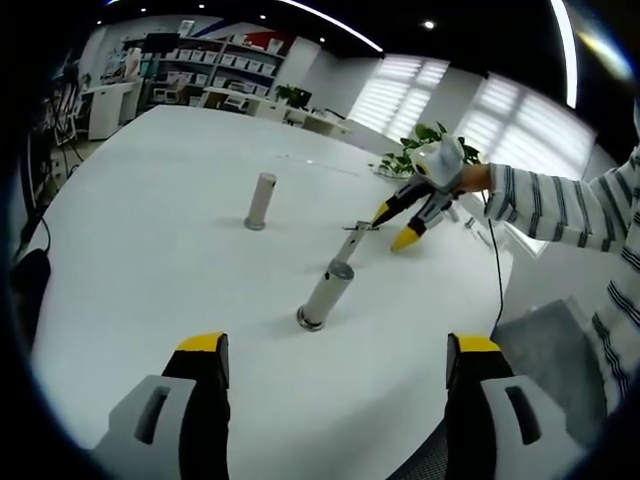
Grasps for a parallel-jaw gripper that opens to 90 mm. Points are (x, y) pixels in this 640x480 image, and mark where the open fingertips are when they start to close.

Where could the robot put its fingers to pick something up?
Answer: [[292, 279], [356, 309]]

